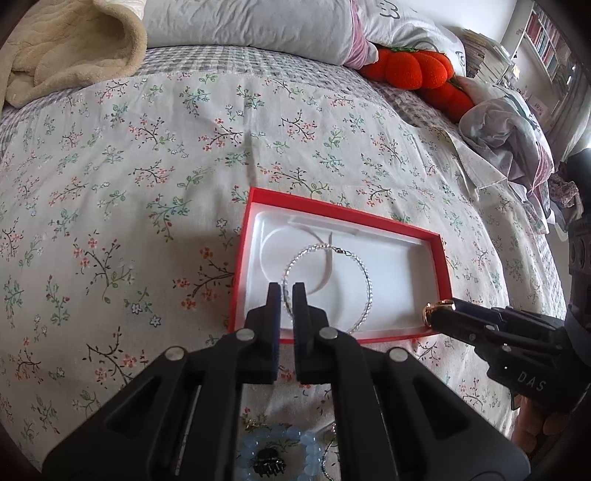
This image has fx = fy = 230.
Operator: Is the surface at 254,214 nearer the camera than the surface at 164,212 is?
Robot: yes
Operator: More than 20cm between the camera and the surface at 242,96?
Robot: yes
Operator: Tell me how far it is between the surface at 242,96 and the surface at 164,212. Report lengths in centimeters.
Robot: Close to 21.0cm.
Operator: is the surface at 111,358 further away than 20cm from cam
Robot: no
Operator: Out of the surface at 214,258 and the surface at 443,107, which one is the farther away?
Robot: The surface at 443,107 is further.
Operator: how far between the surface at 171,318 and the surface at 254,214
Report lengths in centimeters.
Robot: 10.1cm or so.
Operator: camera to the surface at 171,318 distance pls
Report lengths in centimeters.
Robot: That's 14.8cm.
